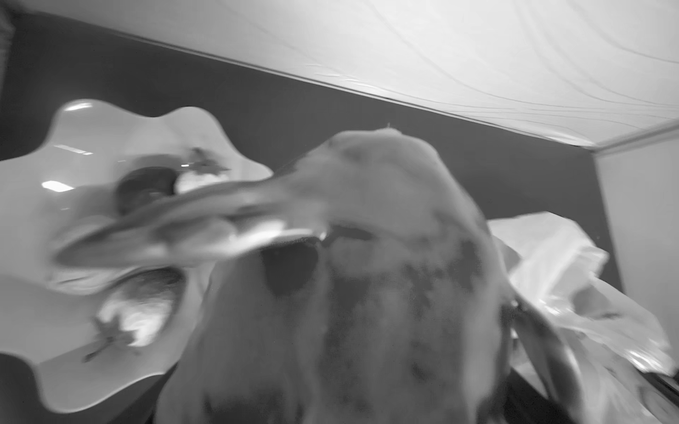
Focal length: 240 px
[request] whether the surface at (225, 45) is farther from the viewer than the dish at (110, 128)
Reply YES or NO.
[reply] YES
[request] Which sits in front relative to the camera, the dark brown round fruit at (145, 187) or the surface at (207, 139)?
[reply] the dark brown round fruit at (145, 187)
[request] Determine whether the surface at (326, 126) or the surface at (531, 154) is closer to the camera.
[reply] the surface at (326, 126)
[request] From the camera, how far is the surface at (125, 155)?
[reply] 244 mm
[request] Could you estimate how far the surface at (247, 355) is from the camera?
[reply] 58 mm
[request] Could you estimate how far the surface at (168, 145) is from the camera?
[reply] 253 mm
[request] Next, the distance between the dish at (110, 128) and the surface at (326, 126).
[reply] 251 mm
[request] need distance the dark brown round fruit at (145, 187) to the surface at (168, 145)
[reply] 60 mm
